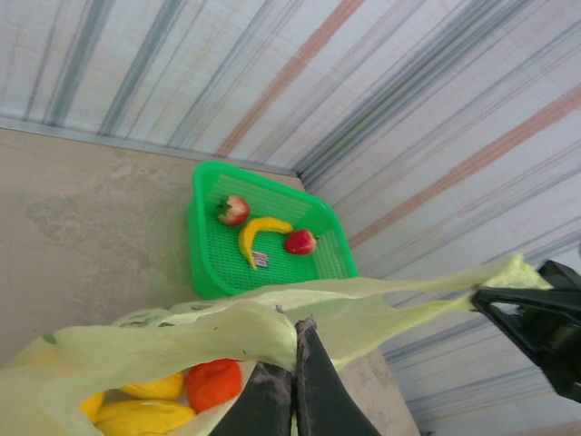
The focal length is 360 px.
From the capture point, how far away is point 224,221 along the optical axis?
68.0cm

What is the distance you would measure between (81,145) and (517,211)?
83.0 centimetres

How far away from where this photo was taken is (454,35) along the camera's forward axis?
2.543 feet

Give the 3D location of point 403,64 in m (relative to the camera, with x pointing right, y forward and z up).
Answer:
(0.274, 0.825, 0.354)

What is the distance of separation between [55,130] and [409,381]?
0.906 metres

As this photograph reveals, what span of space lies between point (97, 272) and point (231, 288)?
0.614 feet

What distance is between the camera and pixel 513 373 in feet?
2.314

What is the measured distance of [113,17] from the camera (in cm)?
48.8

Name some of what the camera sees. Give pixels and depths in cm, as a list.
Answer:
- sticker (260,260): 71.1 cm
- banana (244,238): 67.8 cm

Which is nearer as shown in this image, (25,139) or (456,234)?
(25,139)

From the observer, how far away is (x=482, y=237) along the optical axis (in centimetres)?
75.2

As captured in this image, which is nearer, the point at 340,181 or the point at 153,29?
the point at 153,29

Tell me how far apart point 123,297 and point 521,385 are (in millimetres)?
759

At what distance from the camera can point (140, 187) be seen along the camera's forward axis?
2.040 feet

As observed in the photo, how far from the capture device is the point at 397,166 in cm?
88.1

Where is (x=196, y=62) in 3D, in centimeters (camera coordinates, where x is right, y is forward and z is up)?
(-15.5, 60.3, 26.3)

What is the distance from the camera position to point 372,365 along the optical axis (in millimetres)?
780

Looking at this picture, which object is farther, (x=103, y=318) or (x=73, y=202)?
(x=73, y=202)
